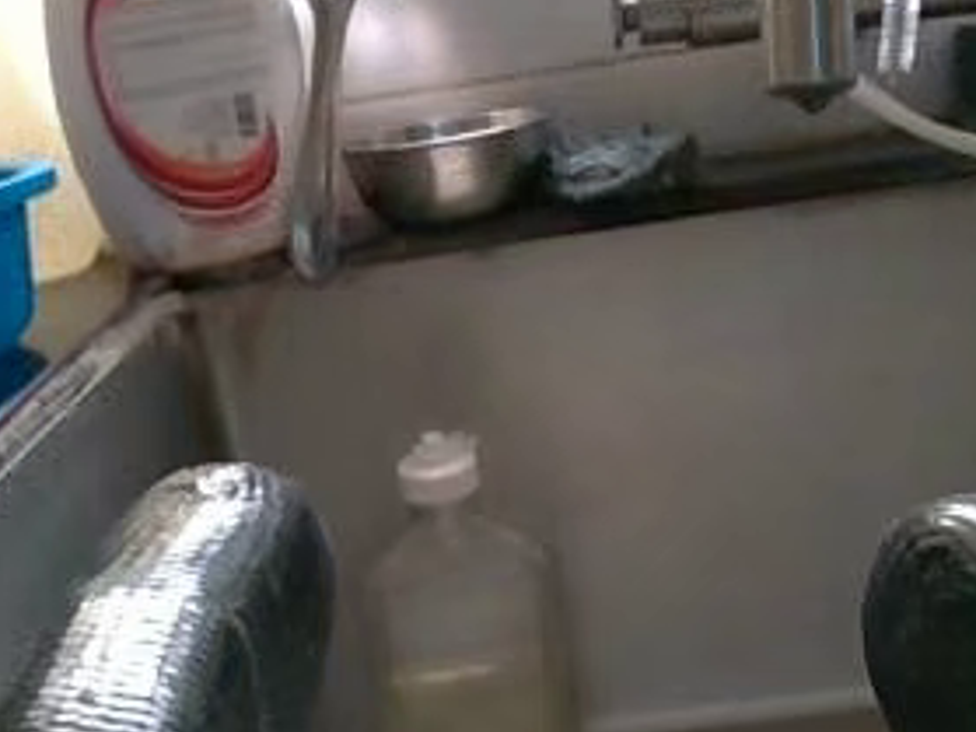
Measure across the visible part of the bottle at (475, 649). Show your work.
Real size ~ 7.0 cm
Opposite edges: (383, 664), (562, 635)
Size in pixels = sqrt((562 - 383)**2 + (664 - 635)**2) = 181 px
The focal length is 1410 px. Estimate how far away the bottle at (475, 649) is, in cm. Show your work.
Distance from the camera = focal length * real size / size in pixels = 1410 * 7.0 / 181 = 54.5 cm
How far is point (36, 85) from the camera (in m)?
0.54
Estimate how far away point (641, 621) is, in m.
0.59
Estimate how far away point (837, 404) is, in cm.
56.2
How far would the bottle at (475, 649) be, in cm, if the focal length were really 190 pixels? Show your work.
Distance from the camera = focal length * real size / size in pixels = 190 * 7.0 / 181 = 7.3 cm
